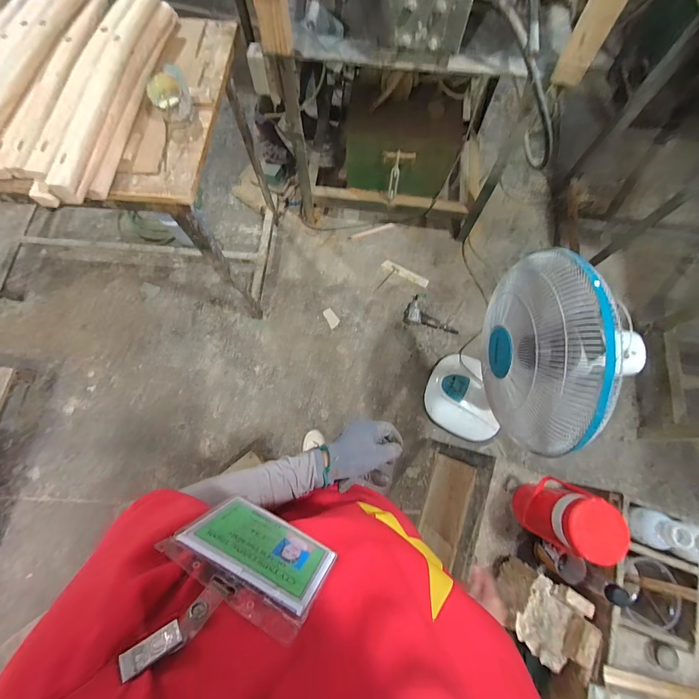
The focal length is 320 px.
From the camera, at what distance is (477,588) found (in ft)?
1.645

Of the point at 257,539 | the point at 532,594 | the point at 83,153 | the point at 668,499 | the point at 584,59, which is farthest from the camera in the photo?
the point at 668,499

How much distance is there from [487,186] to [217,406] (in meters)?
1.480

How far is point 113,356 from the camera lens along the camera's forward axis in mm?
1490

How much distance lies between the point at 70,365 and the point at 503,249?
218.4 cm

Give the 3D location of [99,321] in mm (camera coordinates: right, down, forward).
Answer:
(-1203, -137, 1534)

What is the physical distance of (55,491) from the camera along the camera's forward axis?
4.421ft

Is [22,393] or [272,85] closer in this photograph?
[272,85]

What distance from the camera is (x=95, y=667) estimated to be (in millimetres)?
135

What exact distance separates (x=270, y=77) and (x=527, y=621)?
1509 millimetres

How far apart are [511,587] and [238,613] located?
28.23 inches

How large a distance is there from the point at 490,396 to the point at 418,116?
111.9 centimetres

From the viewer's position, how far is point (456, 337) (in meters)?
1.507

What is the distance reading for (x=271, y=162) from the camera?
1.710 metres

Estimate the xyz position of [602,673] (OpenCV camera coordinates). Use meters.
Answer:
(0.439, 0.561, 0.553)

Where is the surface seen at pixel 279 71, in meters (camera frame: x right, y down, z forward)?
(-0.217, -0.864, 0.991)

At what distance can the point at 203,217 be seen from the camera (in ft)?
5.512

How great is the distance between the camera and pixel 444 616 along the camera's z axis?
251mm

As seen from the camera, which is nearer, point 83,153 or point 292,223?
point 83,153

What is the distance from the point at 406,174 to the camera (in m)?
1.365

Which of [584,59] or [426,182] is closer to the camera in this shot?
[584,59]

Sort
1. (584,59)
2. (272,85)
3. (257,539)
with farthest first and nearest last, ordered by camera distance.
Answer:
(272,85)
(584,59)
(257,539)

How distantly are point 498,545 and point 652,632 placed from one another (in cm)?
26.8
